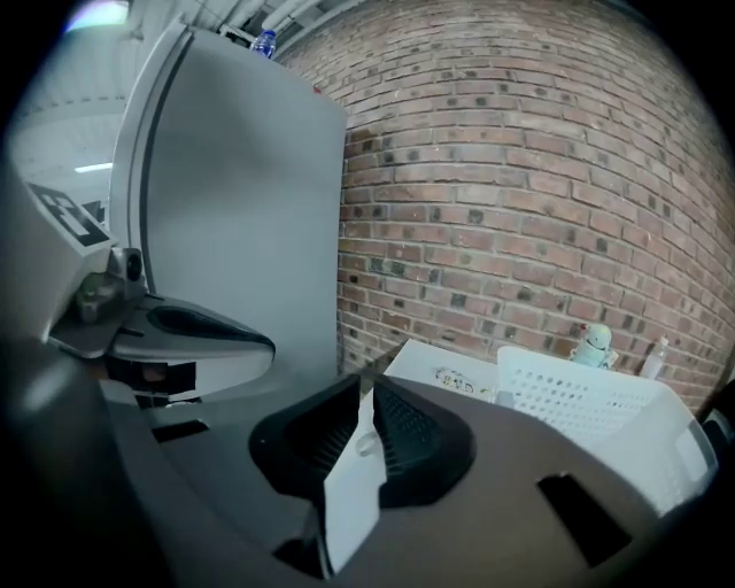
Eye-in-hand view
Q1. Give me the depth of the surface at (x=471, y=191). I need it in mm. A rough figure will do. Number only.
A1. 376

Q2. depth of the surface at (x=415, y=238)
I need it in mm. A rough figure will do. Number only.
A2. 490

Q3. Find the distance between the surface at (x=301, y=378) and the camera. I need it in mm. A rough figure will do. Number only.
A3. 533

